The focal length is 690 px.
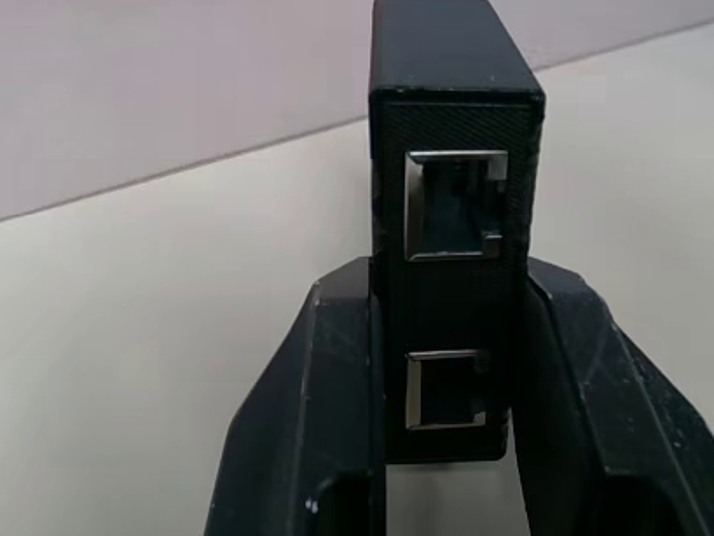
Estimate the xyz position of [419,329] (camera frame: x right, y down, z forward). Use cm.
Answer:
(0.8, 0.7, 8.4)

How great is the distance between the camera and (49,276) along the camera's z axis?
5.61 inches

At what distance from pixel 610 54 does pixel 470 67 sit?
16.6 centimetres

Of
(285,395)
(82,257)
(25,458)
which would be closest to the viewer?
(285,395)

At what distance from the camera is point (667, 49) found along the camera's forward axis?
0.224 meters

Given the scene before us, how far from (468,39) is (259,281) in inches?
2.72

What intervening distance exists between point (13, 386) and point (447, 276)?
0.265 feet

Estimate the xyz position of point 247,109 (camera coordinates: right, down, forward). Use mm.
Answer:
(-32, -46, 200)

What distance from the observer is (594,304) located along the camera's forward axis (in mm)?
78

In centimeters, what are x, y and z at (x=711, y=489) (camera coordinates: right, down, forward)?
(3.2, 2.0, 6.1)

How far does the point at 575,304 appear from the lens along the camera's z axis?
3.07 inches

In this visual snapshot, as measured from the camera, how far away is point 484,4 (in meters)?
0.103

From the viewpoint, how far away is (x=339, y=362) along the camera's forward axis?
2.80 inches

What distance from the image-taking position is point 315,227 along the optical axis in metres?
0.152

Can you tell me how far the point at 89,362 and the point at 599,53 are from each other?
184mm

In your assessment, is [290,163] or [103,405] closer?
[103,405]

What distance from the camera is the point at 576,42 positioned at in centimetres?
23.0

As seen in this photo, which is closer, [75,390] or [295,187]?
[75,390]

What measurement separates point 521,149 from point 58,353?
0.298 feet

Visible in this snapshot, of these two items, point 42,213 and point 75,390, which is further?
point 42,213

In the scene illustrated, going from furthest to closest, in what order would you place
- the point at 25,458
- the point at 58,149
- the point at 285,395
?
the point at 58,149
the point at 25,458
the point at 285,395

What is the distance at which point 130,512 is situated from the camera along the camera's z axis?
0.325ft

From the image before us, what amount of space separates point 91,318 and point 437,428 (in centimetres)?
7.4
